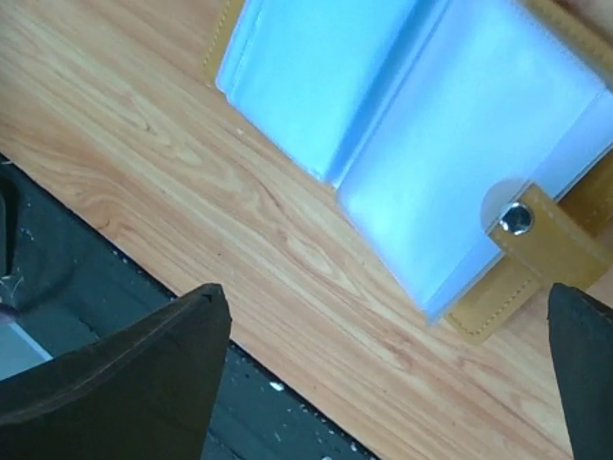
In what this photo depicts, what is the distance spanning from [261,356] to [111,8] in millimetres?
176

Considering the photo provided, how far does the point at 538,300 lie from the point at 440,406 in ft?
0.221

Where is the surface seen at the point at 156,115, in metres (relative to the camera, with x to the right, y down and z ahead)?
(-0.068, -0.053, 0.282)

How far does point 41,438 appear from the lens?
7.5 centimetres

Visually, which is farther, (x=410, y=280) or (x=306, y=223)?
(x=306, y=223)

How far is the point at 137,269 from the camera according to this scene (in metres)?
0.333

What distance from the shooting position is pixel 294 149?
0.223m

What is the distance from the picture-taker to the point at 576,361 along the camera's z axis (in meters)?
0.117

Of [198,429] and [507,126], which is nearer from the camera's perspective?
[198,429]

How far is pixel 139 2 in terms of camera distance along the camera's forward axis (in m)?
0.265

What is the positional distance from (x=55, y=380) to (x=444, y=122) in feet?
0.438

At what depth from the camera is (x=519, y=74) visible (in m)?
0.161

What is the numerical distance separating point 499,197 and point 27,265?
0.329 metres

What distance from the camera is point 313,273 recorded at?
10.02 inches

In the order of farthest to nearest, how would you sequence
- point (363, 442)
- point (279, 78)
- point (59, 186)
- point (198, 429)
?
point (59, 186)
point (363, 442)
point (279, 78)
point (198, 429)

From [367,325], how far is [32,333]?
27.6 cm

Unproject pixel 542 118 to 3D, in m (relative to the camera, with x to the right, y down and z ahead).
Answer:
(0.067, -0.032, 0.159)

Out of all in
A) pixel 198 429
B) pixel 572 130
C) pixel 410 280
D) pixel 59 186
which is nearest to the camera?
pixel 198 429

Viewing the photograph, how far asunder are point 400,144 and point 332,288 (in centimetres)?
8.0

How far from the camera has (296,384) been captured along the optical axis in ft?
0.932

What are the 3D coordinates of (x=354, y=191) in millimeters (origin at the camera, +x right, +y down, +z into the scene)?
(18, -14, 211)

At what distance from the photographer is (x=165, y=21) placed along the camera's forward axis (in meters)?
0.259

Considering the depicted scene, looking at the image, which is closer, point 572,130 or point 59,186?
point 572,130
